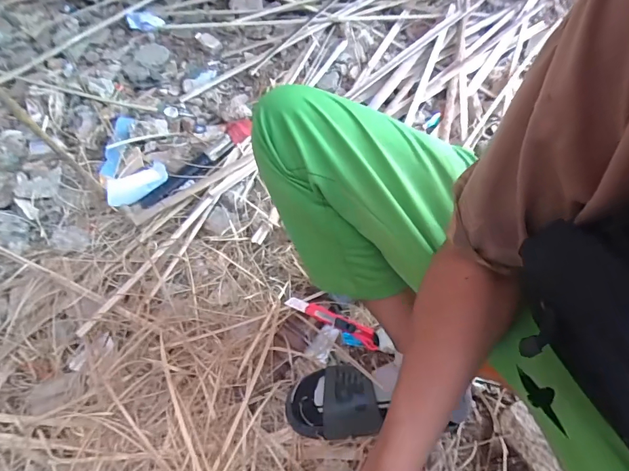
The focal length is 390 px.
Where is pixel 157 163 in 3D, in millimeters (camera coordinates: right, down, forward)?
(-359, -165, 900)

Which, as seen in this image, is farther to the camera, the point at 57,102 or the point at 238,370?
the point at 57,102

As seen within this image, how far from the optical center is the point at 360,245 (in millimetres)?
543

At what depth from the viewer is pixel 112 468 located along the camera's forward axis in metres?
0.58

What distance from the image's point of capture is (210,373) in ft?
2.12

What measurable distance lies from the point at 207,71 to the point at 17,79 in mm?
541

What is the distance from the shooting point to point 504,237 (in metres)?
0.31

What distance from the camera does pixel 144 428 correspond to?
600 mm

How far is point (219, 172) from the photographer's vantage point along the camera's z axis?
0.86 m

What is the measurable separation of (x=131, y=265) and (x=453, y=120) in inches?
30.63

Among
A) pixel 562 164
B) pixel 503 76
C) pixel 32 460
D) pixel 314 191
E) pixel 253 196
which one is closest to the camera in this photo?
pixel 562 164

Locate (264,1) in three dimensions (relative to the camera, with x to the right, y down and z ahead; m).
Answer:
(-0.156, -0.722, 1.213)

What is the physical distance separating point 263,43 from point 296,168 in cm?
77.5

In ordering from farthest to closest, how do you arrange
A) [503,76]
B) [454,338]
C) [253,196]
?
[503,76] → [253,196] → [454,338]

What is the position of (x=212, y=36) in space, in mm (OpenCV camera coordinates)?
(-304, -595, 1172)

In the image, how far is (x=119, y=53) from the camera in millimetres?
1201

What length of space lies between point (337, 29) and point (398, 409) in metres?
1.03

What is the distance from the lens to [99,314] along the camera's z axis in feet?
2.24

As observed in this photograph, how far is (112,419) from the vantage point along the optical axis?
595 millimetres

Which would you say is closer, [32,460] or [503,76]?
[32,460]

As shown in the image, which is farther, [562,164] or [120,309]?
[120,309]

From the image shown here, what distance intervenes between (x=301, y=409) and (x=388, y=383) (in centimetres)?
14.0

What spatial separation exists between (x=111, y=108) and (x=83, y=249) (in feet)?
1.40
